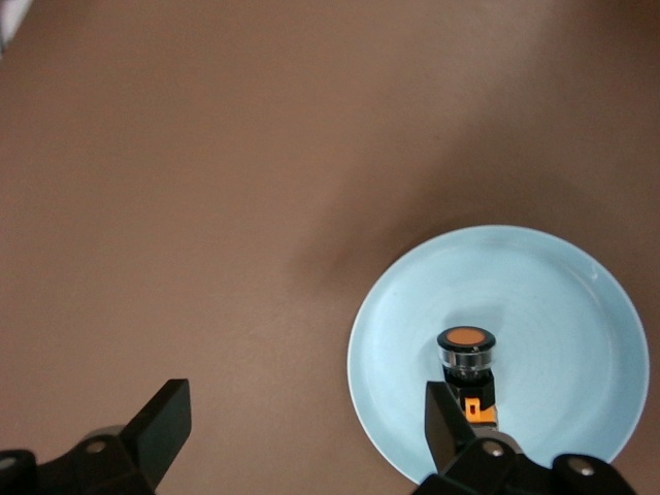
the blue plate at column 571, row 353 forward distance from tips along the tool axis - 9.4 cm
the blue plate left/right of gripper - Right
